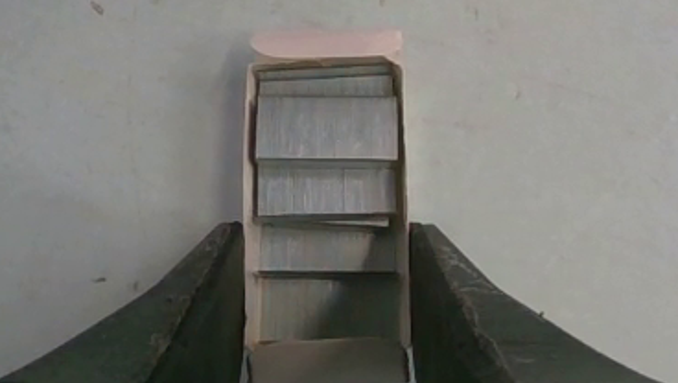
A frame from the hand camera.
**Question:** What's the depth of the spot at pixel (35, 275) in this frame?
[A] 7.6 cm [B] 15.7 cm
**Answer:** B

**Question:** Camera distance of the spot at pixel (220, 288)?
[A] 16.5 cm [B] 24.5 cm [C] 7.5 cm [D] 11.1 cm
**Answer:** D

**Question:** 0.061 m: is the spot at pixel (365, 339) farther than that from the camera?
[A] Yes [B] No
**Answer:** A

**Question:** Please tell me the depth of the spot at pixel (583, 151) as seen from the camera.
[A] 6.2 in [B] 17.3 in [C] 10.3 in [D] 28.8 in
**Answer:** A

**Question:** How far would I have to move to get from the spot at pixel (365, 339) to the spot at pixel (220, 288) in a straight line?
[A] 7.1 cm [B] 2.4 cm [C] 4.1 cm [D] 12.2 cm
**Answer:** C

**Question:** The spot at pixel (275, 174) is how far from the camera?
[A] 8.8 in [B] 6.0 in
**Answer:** B

